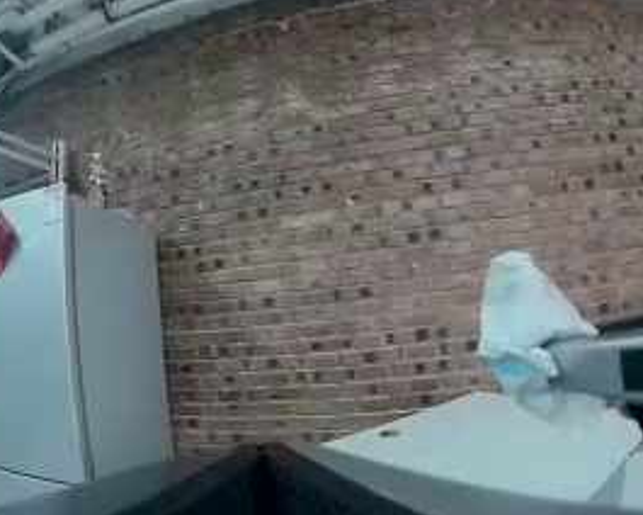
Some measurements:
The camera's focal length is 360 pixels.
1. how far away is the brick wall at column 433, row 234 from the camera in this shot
50.9 in
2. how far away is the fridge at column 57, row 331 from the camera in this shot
29.4 in
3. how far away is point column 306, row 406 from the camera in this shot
50.9 in
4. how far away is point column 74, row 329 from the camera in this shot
29.9 in
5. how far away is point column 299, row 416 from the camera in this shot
50.9 in
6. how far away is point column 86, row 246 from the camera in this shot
32.4 in
